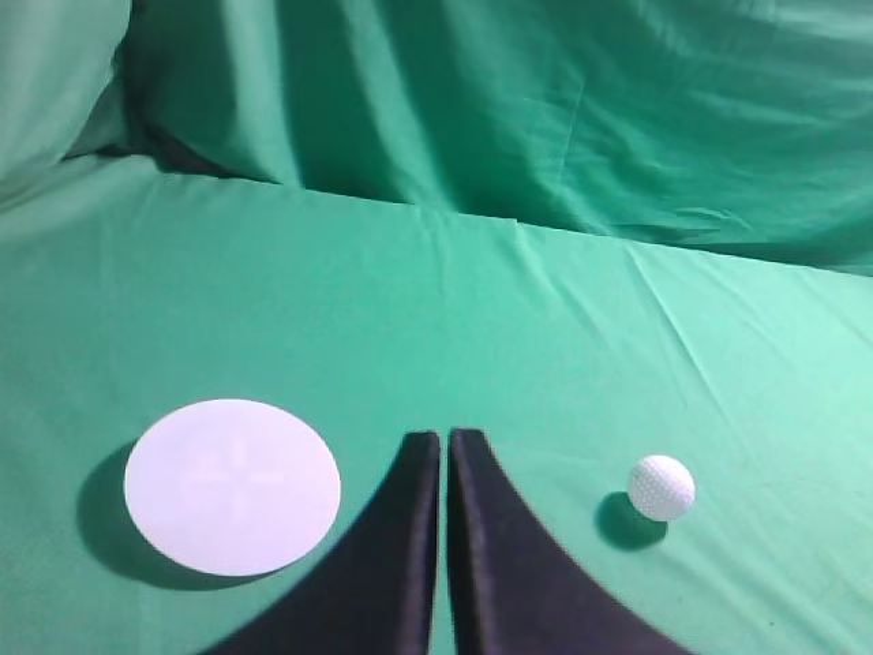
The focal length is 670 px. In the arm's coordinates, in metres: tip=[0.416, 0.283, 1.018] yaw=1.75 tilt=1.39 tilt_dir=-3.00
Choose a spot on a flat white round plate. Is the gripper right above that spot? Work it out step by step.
Flat white round plate: pixel (232, 487)
Where the gripper would land: below the image
Error right in the image ≈ -0.074 m
Error up in the image ≈ 0.180 m
Image right, in the arm's axes = (cos(yaw), sin(yaw)) = (cos(1.75), sin(1.75)) = (-0.178, 0.984)
Image up, in the arm's axes = (-sin(yaw), cos(yaw)) = (-0.984, -0.178)
Move = error right · image right + error up · image up = -0.074 · (-0.178, 0.984) + 0.180 · (-0.984, -0.178) = (-0.164, -0.105) m
Goal = tip + move = (0.416, 0.283) + (-0.164, -0.105) = (0.252, 0.178) m
Distance to move = √((-0.164)² + (-0.105)²) = 0.195 m
Lined up (within 0.02 m)? 0.195 ≥ 0.02, so no
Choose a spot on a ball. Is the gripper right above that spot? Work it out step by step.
Ball: pixel (663, 487)
Where the gripper would land: below the image
Error right in the image ≈ 0.175 m
Error up in the image ≈ 0.202 m
Image right, in the arm's axes = (cos(yaw), sin(yaw)) = (cos(1.75), sin(1.75)) = (-0.178, 0.984)
Image up, in the arm's axes = (-sin(yaw), cos(yaw)) = (-0.984, -0.178)
Move = error right · image right + error up · image up = 0.175 · (-0.178, 0.984) + 0.202 · (-0.984, -0.178) = (-0.230, 0.136) m
Goal = tip + move = (0.416, 0.283) + (-0.230, 0.136) = (0.186, 0.419) m
Distance to move = √((-0.230)² + 0.136²) = 0.267 m
Lined up (within 0.02 m)? 0.267 ≥ 0.02, so no
